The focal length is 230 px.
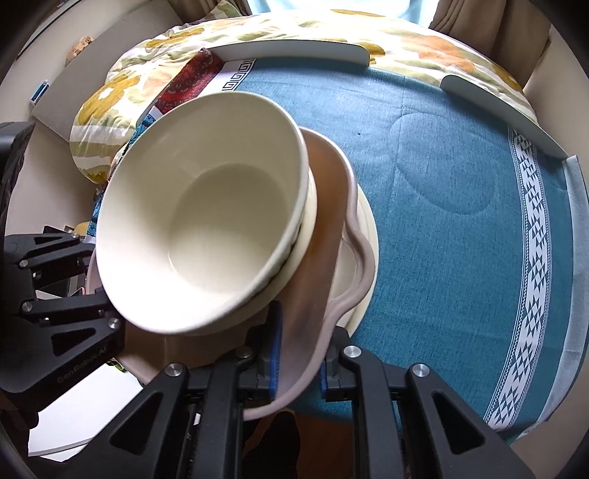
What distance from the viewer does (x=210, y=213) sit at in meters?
0.119

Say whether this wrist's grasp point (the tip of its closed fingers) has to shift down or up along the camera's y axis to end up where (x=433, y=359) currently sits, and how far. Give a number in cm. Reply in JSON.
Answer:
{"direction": "down", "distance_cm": 4.8}

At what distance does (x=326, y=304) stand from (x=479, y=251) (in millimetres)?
168

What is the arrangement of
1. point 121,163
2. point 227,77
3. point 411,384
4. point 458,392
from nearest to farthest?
1. point 411,384
2. point 121,163
3. point 458,392
4. point 227,77

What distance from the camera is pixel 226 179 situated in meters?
0.121

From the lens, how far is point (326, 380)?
67mm

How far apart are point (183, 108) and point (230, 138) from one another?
3.2cm

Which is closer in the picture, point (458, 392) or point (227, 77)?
point (458, 392)

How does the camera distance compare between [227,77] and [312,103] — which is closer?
[312,103]

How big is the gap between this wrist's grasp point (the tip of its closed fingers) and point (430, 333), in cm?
10.8

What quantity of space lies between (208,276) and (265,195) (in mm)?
51

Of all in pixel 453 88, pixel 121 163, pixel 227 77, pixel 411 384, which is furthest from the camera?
pixel 227 77

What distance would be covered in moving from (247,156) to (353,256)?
7.9cm

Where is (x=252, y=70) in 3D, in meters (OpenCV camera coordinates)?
(-0.061, -0.259, 0.245)

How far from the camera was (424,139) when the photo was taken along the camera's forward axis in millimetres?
183

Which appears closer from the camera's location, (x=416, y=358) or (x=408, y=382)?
(x=408, y=382)

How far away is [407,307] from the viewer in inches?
5.97

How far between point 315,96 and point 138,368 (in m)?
0.287

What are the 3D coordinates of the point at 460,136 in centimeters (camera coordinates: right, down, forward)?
(18.6, -12.9, 17.8)

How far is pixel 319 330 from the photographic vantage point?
7.8 cm

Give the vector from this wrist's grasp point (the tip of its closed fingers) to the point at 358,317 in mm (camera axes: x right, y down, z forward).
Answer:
(39, 5, 5)

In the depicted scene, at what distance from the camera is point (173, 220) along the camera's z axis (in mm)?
124

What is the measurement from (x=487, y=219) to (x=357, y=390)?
0.666ft

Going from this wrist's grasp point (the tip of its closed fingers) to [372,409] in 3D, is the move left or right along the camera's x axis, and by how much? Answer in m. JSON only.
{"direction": "right", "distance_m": 0.021}

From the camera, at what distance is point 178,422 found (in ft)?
0.156

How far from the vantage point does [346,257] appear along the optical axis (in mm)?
88

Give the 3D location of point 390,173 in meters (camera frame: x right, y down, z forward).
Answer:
(0.084, -0.068, 0.179)
